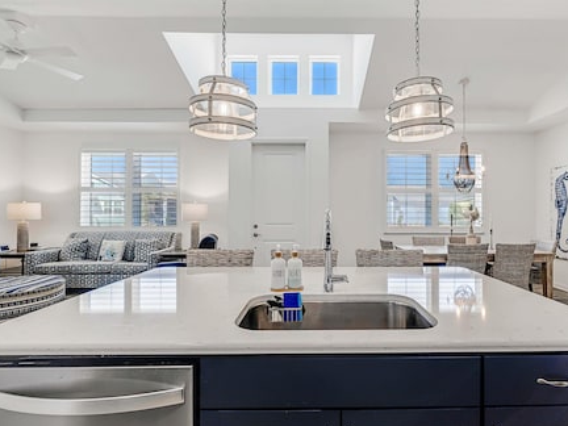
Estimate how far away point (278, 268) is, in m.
1.724
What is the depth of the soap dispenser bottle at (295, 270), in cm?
171.7
